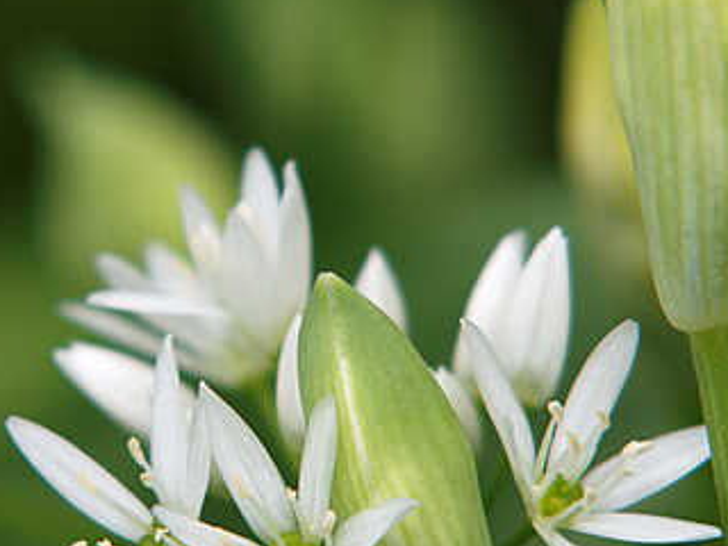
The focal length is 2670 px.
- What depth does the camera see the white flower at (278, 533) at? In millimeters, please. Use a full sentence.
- From the viewpoint of this photo, the white flower at (278, 533) is 118 millimeters away.
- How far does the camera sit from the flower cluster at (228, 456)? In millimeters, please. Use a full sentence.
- The flower cluster at (228, 456) has a depth from the camera of 115 millimeters.
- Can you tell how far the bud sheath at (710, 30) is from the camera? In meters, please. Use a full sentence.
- The camera is separated from the bud sheath at (710, 30) by 0.114 meters.
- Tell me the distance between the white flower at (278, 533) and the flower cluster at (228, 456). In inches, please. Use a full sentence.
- The 3D distance between the white flower at (278, 533) and the flower cluster at (228, 456) comes to 0.2 inches.
